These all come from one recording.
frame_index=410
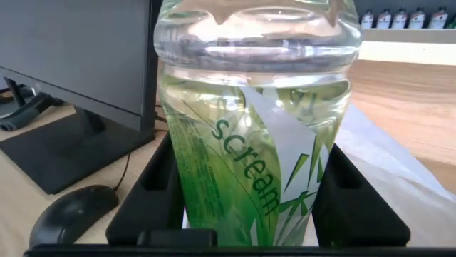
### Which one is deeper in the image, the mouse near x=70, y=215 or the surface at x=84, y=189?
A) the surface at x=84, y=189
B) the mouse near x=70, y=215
A)

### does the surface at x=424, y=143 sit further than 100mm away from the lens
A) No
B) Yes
B)

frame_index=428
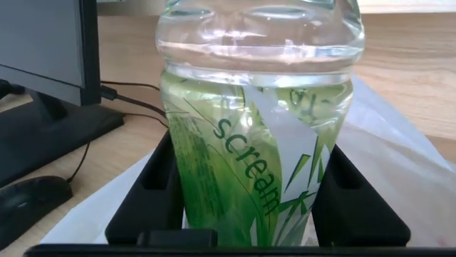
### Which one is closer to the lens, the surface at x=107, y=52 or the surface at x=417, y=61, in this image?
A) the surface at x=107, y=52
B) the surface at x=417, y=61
B)

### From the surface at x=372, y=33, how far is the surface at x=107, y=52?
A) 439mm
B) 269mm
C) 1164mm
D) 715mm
A)

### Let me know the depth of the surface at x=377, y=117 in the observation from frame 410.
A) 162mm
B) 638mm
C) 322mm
C)

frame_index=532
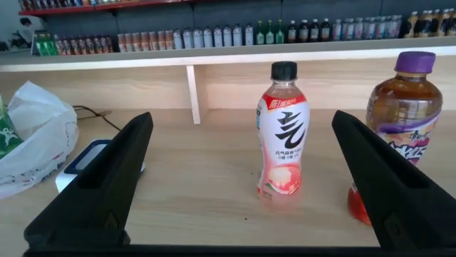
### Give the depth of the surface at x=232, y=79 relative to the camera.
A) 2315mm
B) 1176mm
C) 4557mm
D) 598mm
D)

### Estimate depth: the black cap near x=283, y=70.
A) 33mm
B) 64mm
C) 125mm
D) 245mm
D)

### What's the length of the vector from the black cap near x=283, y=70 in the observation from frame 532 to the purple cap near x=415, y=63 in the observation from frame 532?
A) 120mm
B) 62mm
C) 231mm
A)

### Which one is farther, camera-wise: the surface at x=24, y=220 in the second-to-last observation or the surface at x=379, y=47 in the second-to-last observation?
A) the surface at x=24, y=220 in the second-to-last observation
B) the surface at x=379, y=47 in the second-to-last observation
B)

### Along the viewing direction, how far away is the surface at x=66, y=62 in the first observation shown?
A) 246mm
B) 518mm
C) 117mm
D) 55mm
A)

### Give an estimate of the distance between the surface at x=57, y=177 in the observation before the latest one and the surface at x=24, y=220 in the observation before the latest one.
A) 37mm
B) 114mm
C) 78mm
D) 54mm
D)

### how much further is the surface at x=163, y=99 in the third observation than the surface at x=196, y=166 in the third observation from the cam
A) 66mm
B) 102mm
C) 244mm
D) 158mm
C)

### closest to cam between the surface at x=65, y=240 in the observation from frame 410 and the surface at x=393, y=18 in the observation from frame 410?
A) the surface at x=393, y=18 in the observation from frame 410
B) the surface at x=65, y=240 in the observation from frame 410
B)

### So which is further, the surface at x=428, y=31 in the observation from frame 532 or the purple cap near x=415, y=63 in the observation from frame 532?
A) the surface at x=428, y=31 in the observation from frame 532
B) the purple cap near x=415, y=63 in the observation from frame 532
A)

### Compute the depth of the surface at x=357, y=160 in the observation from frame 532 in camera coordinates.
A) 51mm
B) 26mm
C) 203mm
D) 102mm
D)

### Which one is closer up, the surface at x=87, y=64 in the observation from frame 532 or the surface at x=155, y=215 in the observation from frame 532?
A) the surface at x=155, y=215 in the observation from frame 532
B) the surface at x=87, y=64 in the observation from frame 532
A)

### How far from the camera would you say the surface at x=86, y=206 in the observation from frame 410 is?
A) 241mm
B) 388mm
A)

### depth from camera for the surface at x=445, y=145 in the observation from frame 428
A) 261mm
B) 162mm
A)

